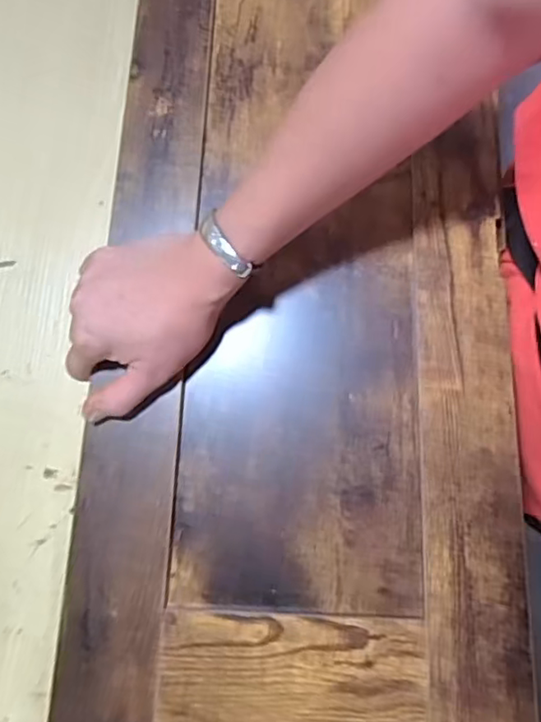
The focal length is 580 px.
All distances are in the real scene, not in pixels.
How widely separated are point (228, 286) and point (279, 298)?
0.059 metres

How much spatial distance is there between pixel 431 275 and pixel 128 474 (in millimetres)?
238

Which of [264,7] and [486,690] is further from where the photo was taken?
[264,7]

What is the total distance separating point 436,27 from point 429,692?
0.358m

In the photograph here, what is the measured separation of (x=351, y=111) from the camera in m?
0.273

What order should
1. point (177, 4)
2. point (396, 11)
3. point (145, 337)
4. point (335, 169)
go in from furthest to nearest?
point (177, 4)
point (145, 337)
point (335, 169)
point (396, 11)

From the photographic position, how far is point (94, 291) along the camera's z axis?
1.212ft

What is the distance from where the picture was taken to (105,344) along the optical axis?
1.194 ft

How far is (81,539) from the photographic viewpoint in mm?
383

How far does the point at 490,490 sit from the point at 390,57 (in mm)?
264

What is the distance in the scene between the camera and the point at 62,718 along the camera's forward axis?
0.376m

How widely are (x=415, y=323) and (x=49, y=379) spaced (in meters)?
0.291

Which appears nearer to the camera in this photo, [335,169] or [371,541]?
[335,169]

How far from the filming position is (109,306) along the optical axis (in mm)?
361

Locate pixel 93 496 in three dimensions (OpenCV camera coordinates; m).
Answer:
(-0.108, 0.078, 0.388)

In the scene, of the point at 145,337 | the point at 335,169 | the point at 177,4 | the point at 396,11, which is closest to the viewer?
the point at 396,11

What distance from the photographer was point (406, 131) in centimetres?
28.8

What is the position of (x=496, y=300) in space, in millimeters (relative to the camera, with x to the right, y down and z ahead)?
(154, -44, 386)

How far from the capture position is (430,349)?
38.6 centimetres

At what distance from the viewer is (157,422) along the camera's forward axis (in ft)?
1.299

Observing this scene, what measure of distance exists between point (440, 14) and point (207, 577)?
1.117ft

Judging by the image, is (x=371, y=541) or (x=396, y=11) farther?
(x=371, y=541)

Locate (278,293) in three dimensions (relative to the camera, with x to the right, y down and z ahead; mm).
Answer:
(7, -51, 405)
